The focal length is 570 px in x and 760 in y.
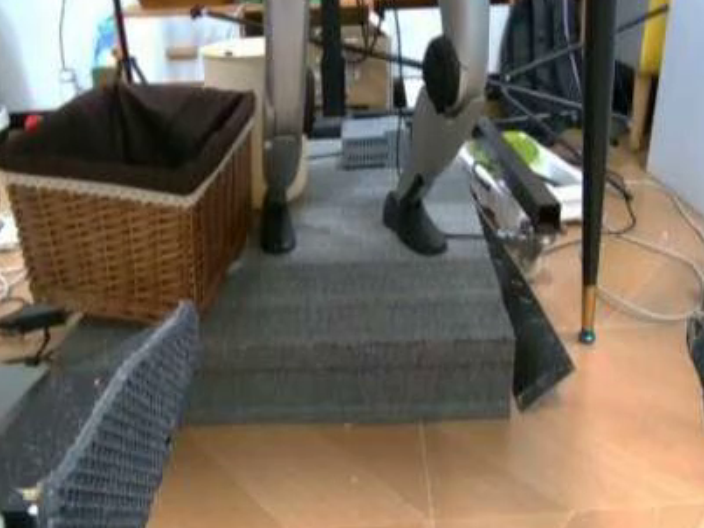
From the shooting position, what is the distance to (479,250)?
1.165m

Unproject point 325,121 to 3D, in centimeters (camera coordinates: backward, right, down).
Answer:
(-191.5, -8.6, -35.5)

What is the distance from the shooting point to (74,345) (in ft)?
3.322

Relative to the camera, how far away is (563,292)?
4.108ft

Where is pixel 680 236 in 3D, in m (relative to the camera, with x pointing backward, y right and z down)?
(-1.455, 0.873, -0.055)

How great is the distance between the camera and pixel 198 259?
38.85 inches

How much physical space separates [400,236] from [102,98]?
0.664 meters

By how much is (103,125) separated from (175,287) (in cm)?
41.0

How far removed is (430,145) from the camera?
1088mm

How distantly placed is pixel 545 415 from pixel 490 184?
742mm

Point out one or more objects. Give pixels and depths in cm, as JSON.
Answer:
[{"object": "wicker basket", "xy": [142, 200], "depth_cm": 92.4}, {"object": "grey foam block", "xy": [352, 301], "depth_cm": 103.8}]

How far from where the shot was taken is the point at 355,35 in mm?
2142

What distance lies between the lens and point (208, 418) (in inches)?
38.65

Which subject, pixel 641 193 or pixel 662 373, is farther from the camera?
pixel 641 193

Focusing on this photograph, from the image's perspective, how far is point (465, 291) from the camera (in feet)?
3.418

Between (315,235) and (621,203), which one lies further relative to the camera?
(621,203)

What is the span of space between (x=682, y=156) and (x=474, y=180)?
0.627 m

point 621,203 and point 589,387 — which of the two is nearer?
point 589,387
